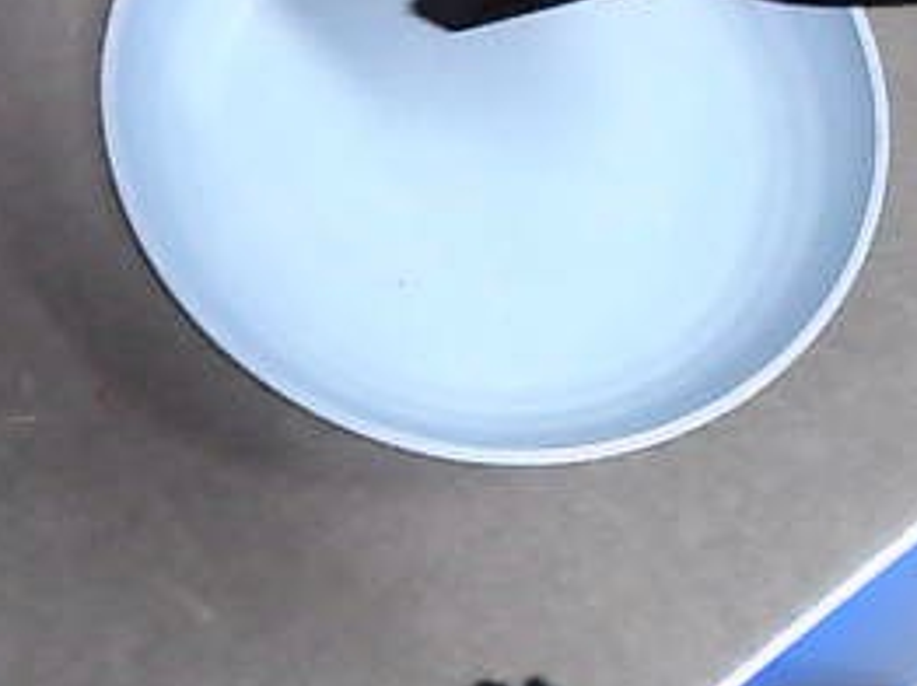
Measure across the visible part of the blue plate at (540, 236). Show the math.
Real span ≈ 19.4 cm
Opposite edges: (107, 41), (837, 307)
Span in pixels = sqrt((837 - 107)^2 + (307 - 41)^2) = 777 px
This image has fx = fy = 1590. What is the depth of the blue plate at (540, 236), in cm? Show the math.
Distance from the camera = focal length * real span / span in pixels = 1590 * 19.4 / 777 = 39.7 cm
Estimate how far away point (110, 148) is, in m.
0.386
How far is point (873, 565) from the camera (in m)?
0.395
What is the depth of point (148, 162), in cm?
39.5
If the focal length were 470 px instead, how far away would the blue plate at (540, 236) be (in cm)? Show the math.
Distance from the camera = focal length * real span / span in pixels = 470 * 19.4 / 777 = 11.7 cm
